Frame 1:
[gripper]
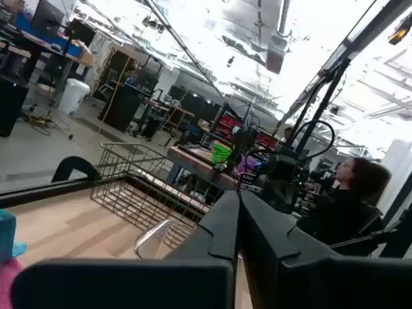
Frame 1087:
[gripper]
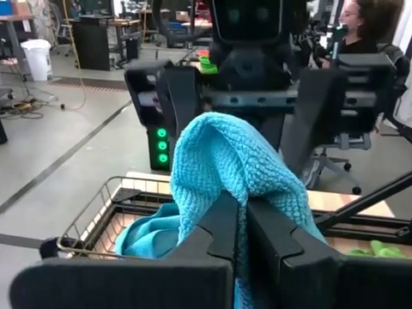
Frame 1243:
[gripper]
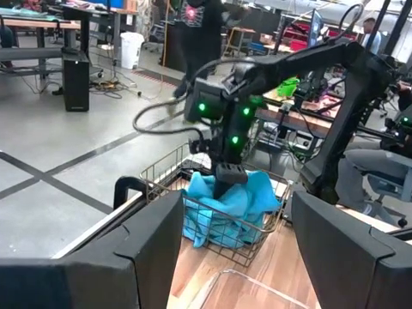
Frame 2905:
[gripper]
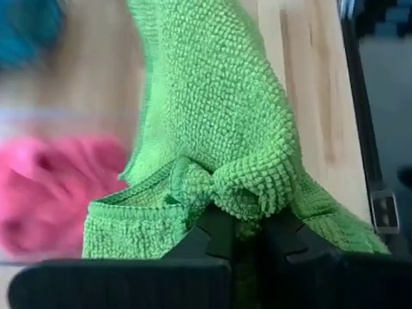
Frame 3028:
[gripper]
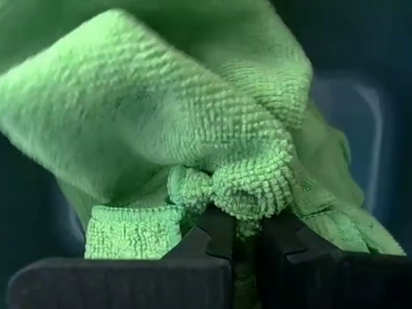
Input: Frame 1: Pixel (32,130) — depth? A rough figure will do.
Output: Looking through the camera, pixel (32,130) is about 3.5 metres away.
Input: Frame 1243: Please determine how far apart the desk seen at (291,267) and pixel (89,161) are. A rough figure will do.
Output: Taking depth into account, the desk seen at (291,267) and pixel (89,161) are 2.2 metres apart.
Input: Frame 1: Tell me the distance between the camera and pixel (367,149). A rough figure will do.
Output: Pixel (367,149) lies at roughly 4.9 metres from the camera.
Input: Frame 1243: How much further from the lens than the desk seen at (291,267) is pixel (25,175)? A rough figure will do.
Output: How much farther pixel (25,175) is than the desk seen at (291,267) from the camera: 1.5 metres.
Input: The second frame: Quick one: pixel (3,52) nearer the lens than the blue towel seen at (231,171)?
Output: no
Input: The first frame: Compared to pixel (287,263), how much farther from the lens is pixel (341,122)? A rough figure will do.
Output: The depth of pixel (341,122) minus the depth of pixel (287,263) comes out to 5.0 metres.
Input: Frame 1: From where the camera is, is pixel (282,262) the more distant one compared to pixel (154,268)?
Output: yes
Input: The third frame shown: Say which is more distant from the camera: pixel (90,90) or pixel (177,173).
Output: Between pixel (90,90) and pixel (177,173), the more distant from the lens is pixel (90,90).
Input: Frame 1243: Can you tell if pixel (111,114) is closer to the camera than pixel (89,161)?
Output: no
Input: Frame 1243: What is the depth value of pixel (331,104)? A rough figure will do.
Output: The depth of pixel (331,104) is 1.8 metres.
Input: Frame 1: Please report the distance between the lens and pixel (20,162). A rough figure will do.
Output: Pixel (20,162) lies at roughly 2.6 metres from the camera.
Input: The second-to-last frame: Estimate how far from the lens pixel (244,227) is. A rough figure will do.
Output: The camera sees pixel (244,227) at a depth of 0.1 metres.
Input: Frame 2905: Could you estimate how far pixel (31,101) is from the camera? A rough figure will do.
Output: The camera is separated from pixel (31,101) by 0.4 metres.
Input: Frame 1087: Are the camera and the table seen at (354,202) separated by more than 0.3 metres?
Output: yes
